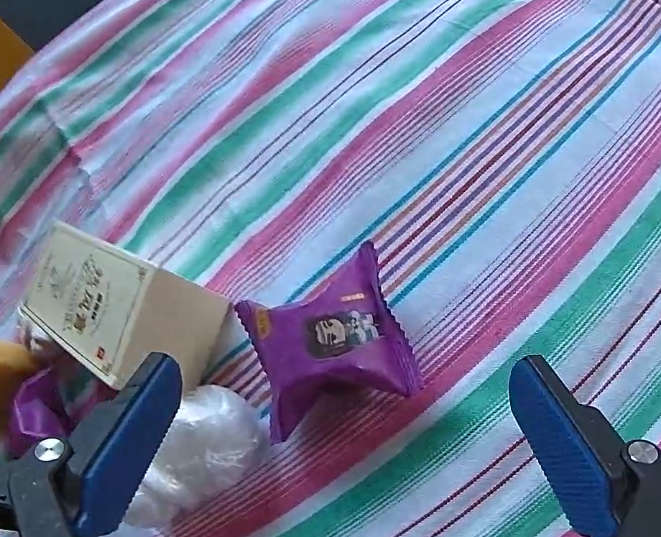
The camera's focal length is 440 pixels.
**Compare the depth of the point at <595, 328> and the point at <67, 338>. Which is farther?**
The point at <67, 338>

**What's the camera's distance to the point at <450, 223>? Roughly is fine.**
~172mm

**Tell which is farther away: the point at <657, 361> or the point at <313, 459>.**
The point at <313, 459>

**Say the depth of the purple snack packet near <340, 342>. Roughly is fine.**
~142mm

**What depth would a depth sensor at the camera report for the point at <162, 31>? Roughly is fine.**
~301mm

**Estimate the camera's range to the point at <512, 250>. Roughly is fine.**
~159mm

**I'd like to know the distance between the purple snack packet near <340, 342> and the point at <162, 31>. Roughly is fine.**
~301mm

